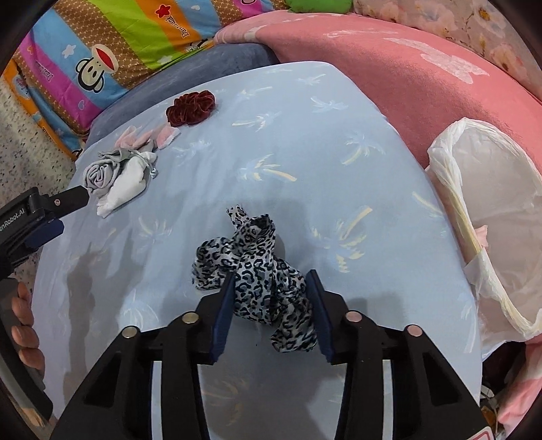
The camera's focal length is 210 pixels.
Input: Which is the closer of the two, point 250,141 or the leopard-print cloth at 257,267?
Output: leopard-print cloth at 257,267
Input: point 360,328 or point 395,152 nearer to camera
Output: point 360,328
Input: If I'm looking through this camera, how far away is point 125,110 in cm?
Output: 43.8
Input: distance from camera to point 235,132 in cm?
Output: 21.4
Input: Do you think point 98,255 or point 131,91 is closer to the camera?
Output: point 98,255
